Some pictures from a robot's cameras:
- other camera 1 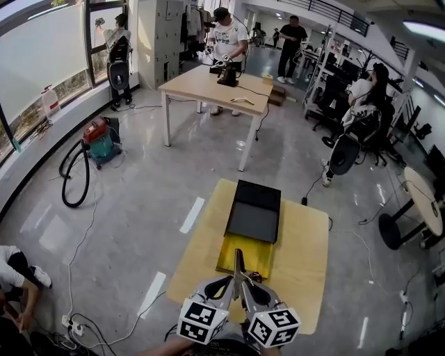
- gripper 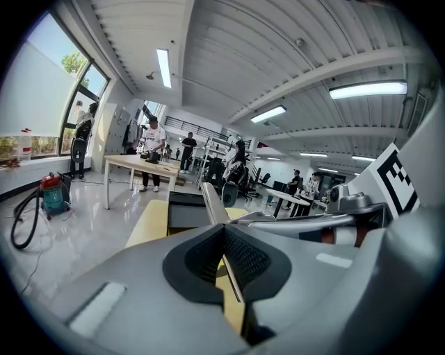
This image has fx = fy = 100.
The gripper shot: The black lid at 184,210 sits 3.6 ft from the camera.
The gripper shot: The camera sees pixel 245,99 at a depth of 23.0 ft.
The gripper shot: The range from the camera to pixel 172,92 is 24.9 ft.
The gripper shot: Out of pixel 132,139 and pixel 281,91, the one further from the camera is pixel 132,139.
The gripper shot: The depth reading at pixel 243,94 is 21.5 ft.
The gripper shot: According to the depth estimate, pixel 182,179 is 32.4 ft from the camera.
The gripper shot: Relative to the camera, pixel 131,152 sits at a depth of 31.2 ft.
